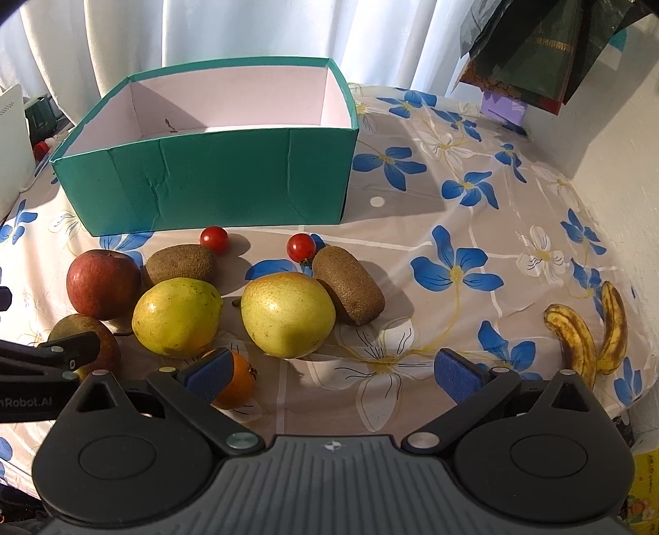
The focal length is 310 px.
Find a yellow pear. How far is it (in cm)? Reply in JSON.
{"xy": [289, 315], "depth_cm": 19.2}
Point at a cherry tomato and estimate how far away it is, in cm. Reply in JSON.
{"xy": [213, 238], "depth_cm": 25.4}
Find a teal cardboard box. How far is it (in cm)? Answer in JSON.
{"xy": [246, 142], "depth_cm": 20.9}
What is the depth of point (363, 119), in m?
0.429
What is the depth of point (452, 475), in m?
0.045
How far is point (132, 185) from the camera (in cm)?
21.8
